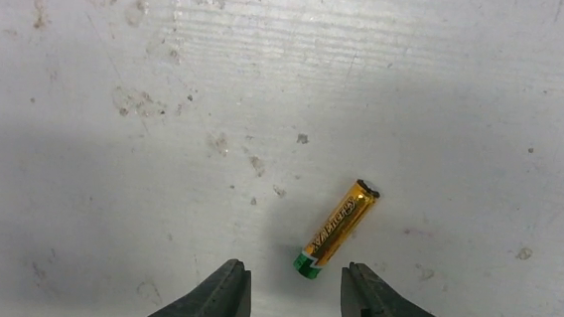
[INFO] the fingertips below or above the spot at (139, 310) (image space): above
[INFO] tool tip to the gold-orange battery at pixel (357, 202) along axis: 1 inch
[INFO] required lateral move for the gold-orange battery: right
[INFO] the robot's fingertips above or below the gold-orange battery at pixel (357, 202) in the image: below
